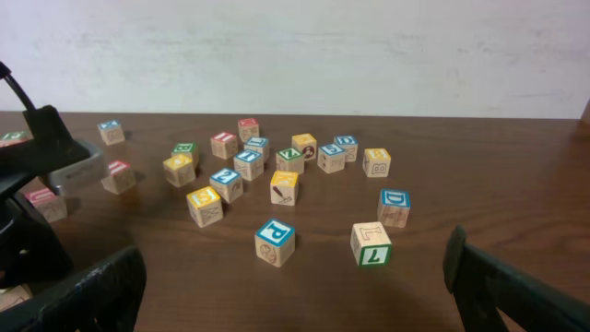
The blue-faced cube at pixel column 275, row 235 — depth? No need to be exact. 29 centimetres
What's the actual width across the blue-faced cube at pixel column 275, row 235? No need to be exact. 4 centimetres
